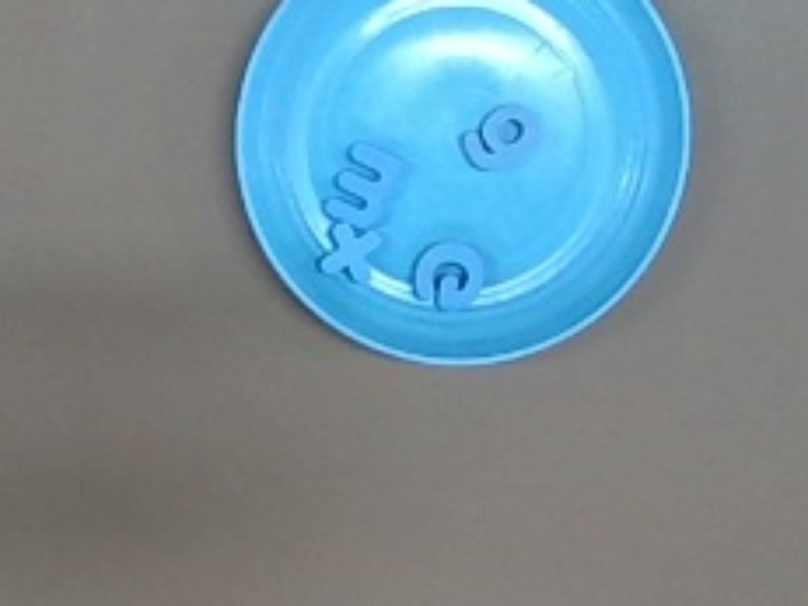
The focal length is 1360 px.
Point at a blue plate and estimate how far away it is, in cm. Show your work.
Location: (459, 99)
Opposite edges: (236, 136), (687, 136)
Size in pixels = 687 − 236 = 451 px
Real size ≈ 19.6 cm
Distance = focal length × real size / size in pixels = 1360 × 19.6 / 451 = 59.1 cm
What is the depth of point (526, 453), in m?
0.640
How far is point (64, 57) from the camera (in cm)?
60.6
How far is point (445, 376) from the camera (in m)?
0.632
